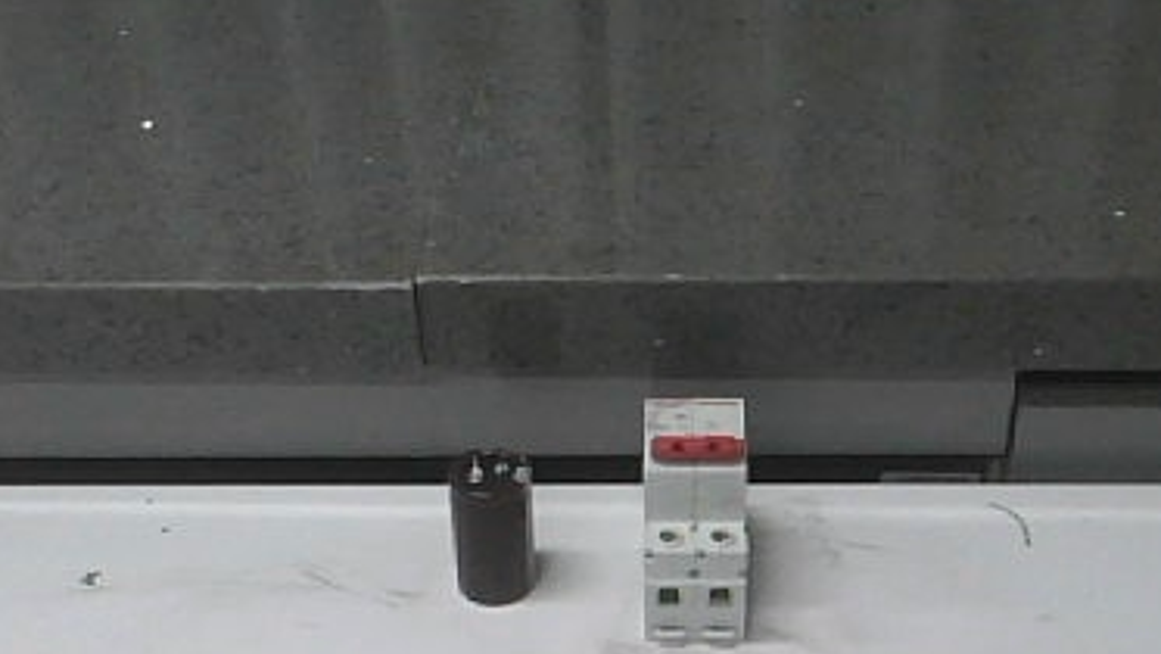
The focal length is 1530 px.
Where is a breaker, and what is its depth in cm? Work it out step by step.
Location: (695, 440)
Endpoints: (693, 399), (698, 639)
Apparent size = √((698 − 693)² + (639 − 399)²) = 240 px
Real size ≈ 8.4 cm
Distance = focal length × real size / apparent size = 1530 × 8.4 / 240 = 53.5 cm
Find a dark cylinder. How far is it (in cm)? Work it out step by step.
Location: (487, 481)
Endpoints: (489, 453), (494, 605)
Apparent size = √((494 − 489)² + (605 − 453)²) = 152 px
Real size ≈ 5.8 cm
Distance = focal length × real size / apparent size = 1530 × 5.8 / 152 = 58.4 cm
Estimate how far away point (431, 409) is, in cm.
61.0
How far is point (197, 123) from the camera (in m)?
0.707
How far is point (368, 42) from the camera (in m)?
0.787
